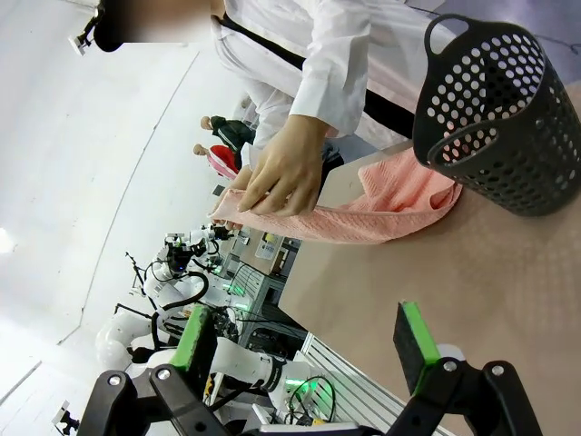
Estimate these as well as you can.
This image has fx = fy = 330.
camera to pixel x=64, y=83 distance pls 3.04 m
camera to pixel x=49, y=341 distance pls 3.00 m
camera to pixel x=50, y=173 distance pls 3.10 m
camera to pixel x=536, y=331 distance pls 0.34 m
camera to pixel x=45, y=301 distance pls 3.17 m
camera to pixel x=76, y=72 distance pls 3.08 m
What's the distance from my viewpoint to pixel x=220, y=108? 3.78 m
